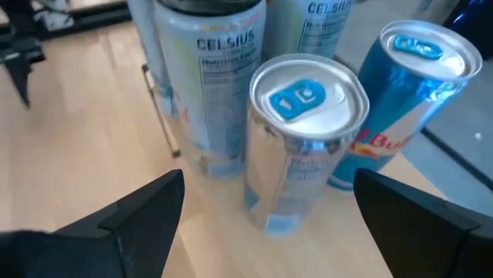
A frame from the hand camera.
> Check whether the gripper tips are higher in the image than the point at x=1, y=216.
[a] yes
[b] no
a
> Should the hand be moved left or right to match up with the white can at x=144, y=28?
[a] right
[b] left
b
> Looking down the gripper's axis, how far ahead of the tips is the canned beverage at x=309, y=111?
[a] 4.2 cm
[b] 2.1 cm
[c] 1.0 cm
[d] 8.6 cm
c
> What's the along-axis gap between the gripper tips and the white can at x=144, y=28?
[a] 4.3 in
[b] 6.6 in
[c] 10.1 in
a
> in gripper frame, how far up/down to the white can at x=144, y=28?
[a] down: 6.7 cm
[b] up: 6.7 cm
b
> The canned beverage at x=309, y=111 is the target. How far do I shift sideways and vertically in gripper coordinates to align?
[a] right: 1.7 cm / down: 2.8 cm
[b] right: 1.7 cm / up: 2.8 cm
b
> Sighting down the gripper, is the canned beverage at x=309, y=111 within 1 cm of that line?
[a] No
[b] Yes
a
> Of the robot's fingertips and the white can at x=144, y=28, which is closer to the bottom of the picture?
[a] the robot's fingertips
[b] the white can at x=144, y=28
a
